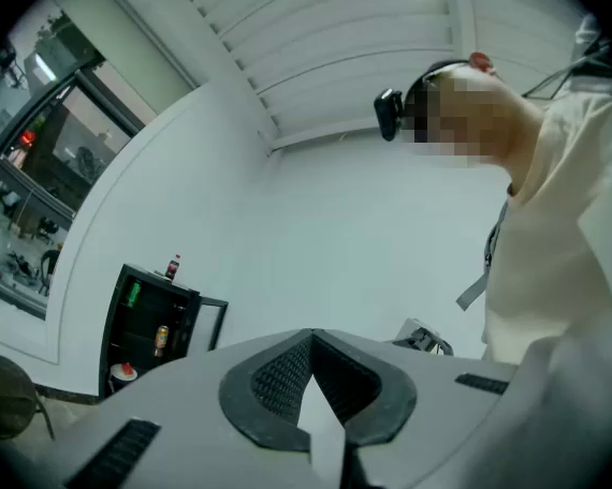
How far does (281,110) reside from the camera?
149.1cm

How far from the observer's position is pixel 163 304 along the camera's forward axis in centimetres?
71.4

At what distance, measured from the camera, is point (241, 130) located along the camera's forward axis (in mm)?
1364

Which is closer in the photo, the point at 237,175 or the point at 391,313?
the point at 391,313

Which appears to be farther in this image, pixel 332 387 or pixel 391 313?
pixel 391 313

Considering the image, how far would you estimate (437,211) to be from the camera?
32.49 inches

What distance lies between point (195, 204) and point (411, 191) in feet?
5.041

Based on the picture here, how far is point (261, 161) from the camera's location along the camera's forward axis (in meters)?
1.636

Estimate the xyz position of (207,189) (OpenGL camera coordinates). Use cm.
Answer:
(-77.8, 44.6, -115.4)

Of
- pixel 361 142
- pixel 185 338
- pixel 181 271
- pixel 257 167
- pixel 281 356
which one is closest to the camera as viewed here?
pixel 281 356

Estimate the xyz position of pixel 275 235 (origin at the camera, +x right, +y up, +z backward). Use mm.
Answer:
(-223, 68, -1175)

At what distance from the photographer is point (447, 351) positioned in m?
0.152

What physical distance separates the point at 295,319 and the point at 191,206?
107.5 cm

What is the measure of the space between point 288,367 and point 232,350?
0.032m

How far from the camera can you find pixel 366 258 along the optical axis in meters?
0.863

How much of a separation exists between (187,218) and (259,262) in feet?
2.060

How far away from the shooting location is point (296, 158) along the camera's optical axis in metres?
1.578
